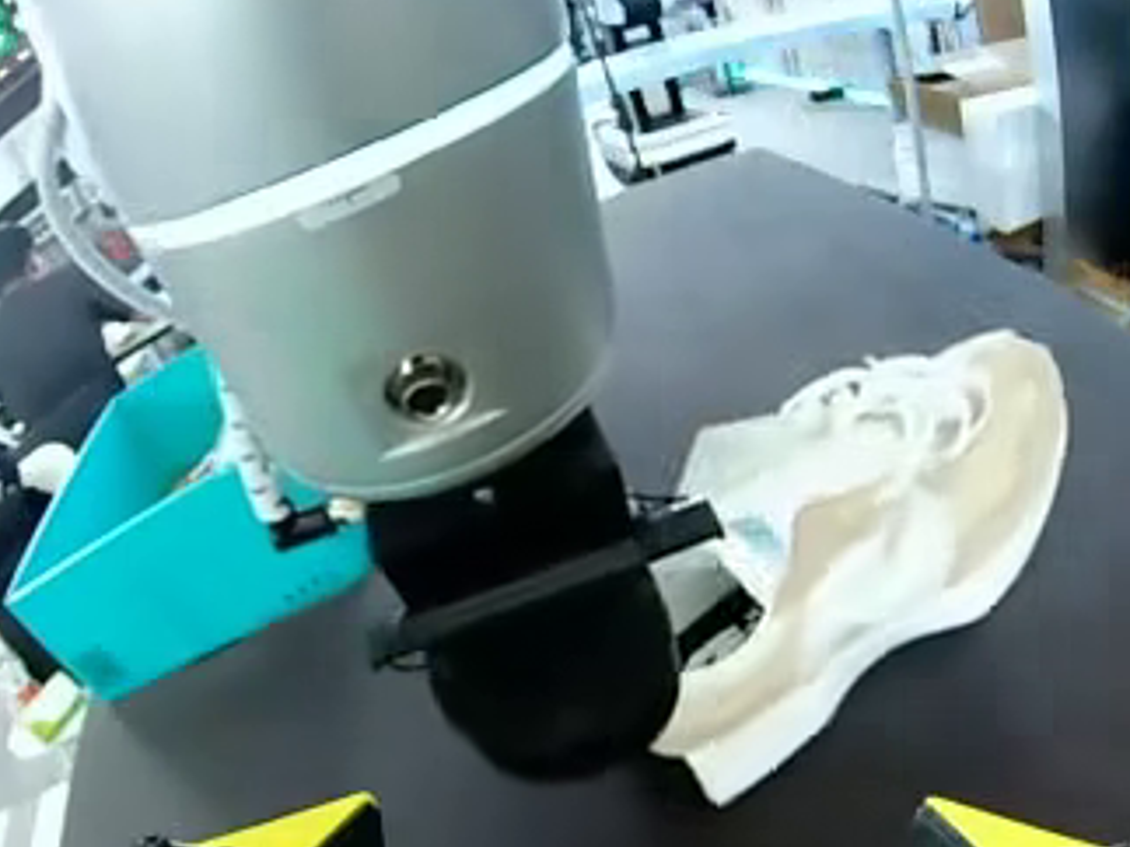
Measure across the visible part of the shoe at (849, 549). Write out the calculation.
True size ~ 12.2 cm
Opposite edges: (752, 419), (915, 638)
Size in the image = sqrt((915 - 752)**2 + (638 - 419)**2) = 273 px
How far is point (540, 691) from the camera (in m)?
0.194
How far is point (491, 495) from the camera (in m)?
0.181
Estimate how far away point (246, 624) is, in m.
0.525
